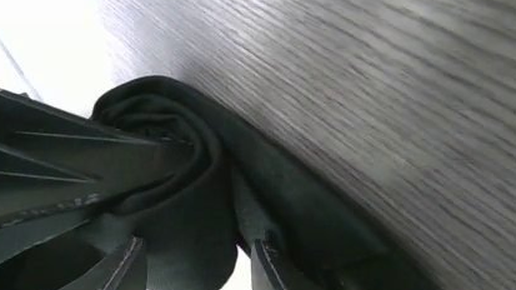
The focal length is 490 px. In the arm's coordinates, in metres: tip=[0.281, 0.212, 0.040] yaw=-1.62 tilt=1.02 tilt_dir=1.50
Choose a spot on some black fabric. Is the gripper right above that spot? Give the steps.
Black fabric: at (244, 191)
Going straight down, the gripper lands at: (255, 217)
Error right in the picture ≈ -0.007 m
Error up in the picture ≈ 0.005 m
Picture right, in the arm's axes = (cos(yaw), sin(yaw)) = (cos(-1.62), sin(-1.62)) = (-0.049, -0.999)
Picture up, in the arm's axes = (-sin(yaw), cos(yaw)) = (0.999, -0.049)
Move = error right × picture right + error up × picture up = -0.007 × (-0.049, -0.999) + 0.005 × (0.999, -0.049) = (0.005, 0.007) m
Target = tip + move = (0.281, 0.212) + (0.005, 0.007) = (0.286, 0.219) m
Length of the move = √(0.005² + 0.007²) = 0.009 m
Lined up (within 0.02 m)? 0.009 < 0.02, so yes
